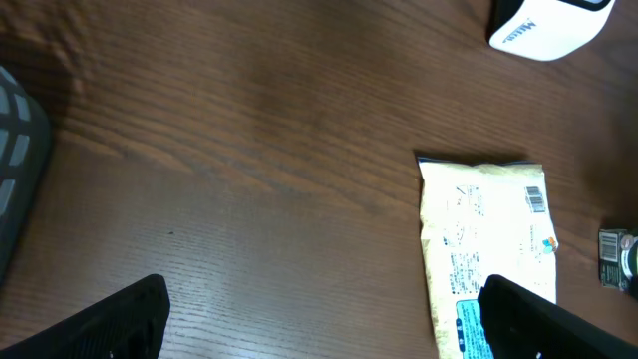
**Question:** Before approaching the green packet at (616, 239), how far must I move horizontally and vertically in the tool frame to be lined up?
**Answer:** Right 0.330 meters, then down 0.146 meters

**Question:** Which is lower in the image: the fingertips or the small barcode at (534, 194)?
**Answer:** The fingertips

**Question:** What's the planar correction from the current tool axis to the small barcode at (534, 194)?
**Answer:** Right 0.198 meters, then down 0.071 meters

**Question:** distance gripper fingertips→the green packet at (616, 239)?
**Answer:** Around 0.424 meters

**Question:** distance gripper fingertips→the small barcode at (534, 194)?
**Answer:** Around 0.284 meters

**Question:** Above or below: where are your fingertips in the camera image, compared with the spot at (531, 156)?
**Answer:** Below

